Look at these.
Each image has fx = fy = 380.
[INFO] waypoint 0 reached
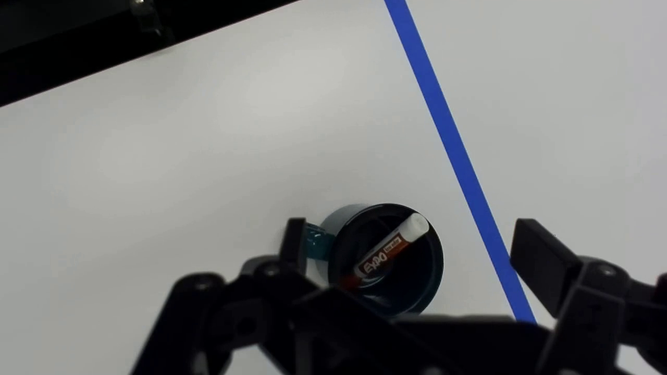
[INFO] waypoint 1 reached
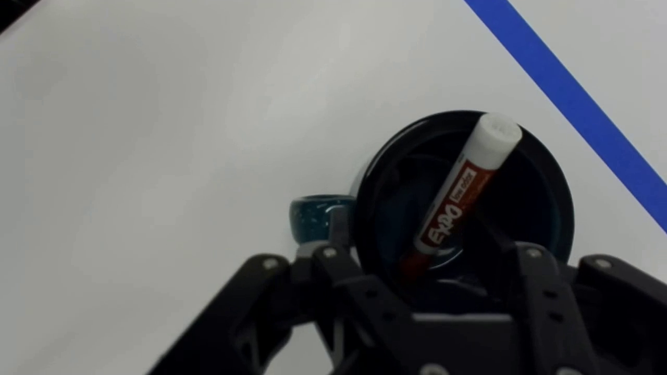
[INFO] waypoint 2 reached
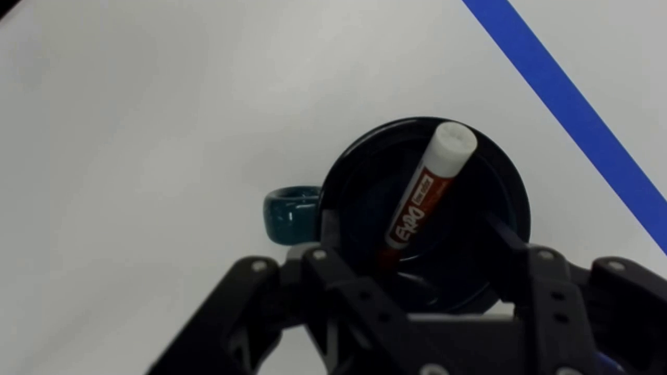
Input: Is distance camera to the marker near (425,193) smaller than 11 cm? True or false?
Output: false
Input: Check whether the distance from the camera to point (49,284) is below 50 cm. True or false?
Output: true
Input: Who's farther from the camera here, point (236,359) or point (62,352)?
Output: Between point (62,352) and point (236,359), the one that lies farther from the camera is point (62,352).
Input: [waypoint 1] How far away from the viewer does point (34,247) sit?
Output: Relative to the camera, point (34,247) sits at a depth of 25.3 cm.
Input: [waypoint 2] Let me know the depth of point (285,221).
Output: Point (285,221) has a depth from the camera of 20.4 cm.
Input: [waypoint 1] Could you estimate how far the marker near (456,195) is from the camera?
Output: The camera is separated from the marker near (456,195) by 17.7 cm.
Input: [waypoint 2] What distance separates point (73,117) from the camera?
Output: The camera's distance to point (73,117) comes out to 26.4 cm.
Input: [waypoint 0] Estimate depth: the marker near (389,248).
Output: Looking through the camera, the marker near (389,248) is about 31.3 cm away.
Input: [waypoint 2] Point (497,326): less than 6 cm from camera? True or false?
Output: false
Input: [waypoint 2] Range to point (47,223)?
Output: Along the camera's viewing axis, point (47,223) is 27.3 cm out.
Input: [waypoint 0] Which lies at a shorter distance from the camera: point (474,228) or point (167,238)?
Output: From the camera's viewpoint, the closer of point (474,228) and point (167,238) is point (167,238).
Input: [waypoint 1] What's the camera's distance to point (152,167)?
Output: The range from the camera to point (152,167) is 25.5 cm.
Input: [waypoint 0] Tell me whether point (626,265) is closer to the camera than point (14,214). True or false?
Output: false
